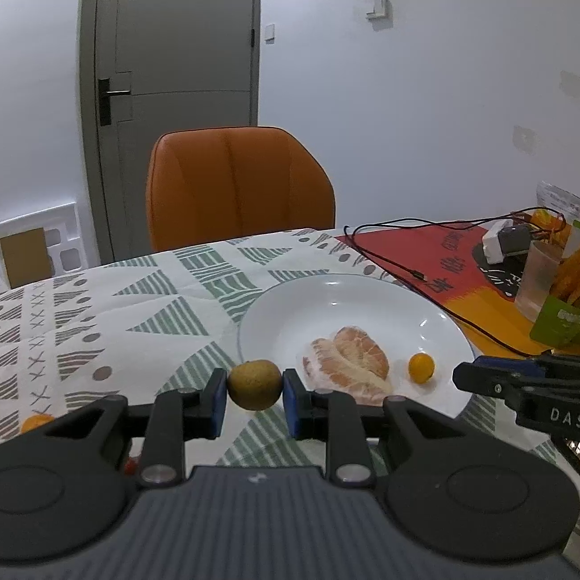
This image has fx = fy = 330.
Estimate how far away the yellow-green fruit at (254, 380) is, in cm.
13.9
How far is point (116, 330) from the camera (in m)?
0.30
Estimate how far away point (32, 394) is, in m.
0.23
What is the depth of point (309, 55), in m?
1.08
